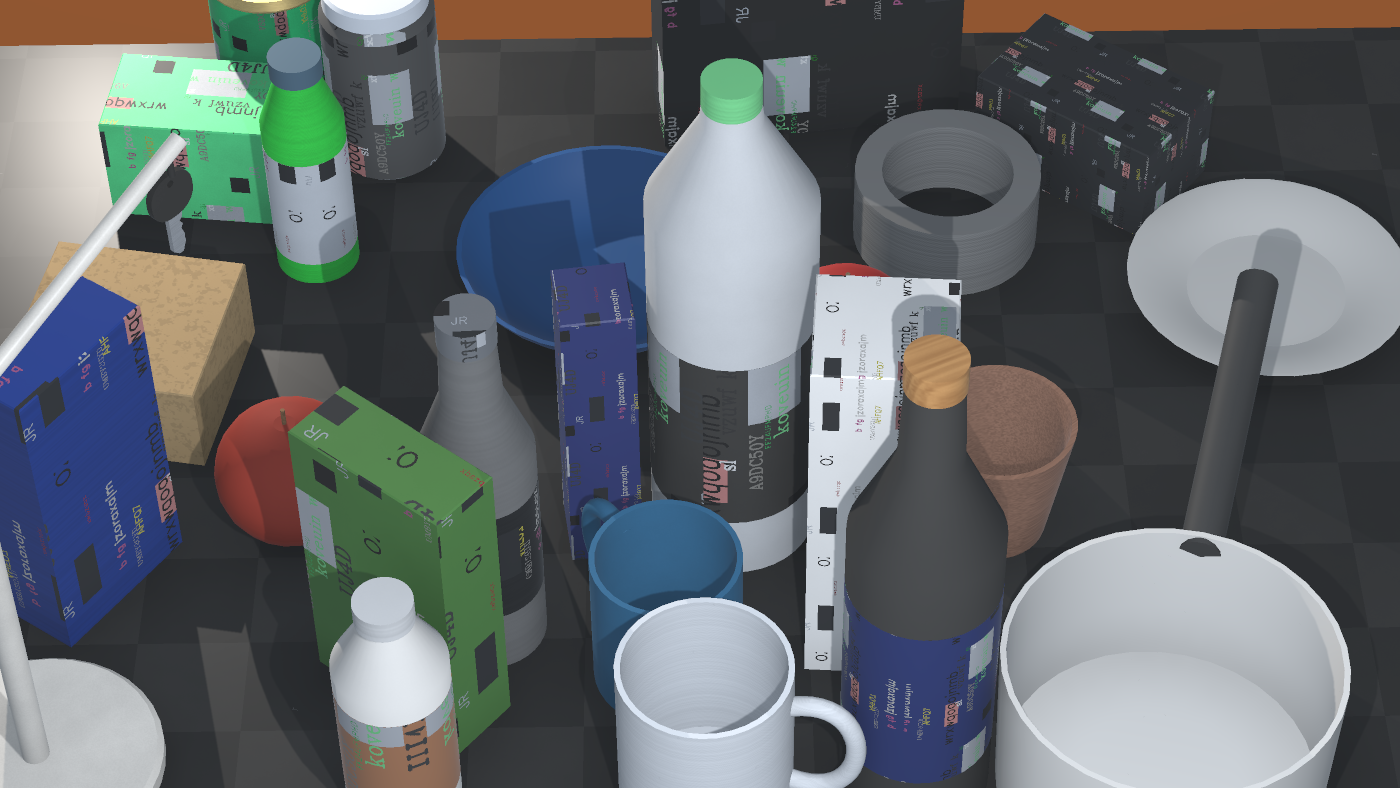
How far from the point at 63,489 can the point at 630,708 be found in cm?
32.0

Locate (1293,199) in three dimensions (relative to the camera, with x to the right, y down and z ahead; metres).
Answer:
(0.348, -0.114, 2.018)

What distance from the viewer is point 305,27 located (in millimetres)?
2019

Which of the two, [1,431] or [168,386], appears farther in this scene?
[168,386]

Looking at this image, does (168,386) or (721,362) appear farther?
(168,386)

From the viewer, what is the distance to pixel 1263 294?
1.810 m

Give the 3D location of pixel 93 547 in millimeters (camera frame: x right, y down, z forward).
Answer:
(-315, 80, 1786)

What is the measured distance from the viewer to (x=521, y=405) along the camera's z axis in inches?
75.89

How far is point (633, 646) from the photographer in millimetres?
1688

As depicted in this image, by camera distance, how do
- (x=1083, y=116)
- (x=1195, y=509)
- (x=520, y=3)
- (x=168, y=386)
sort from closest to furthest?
(x=1195, y=509) < (x=168, y=386) < (x=1083, y=116) < (x=520, y=3)

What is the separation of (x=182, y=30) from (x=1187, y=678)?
0.983 meters

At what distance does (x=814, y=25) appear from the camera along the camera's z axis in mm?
2021

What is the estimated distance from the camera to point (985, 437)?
186.4cm

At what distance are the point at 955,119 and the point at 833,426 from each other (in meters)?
0.408

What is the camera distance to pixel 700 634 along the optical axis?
67.36 inches

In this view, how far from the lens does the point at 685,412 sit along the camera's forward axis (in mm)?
1762

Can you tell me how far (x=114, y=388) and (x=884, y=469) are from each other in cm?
41.2

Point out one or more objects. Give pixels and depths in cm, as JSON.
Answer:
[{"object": "pot", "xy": [1176, 636], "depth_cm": 178.5}]
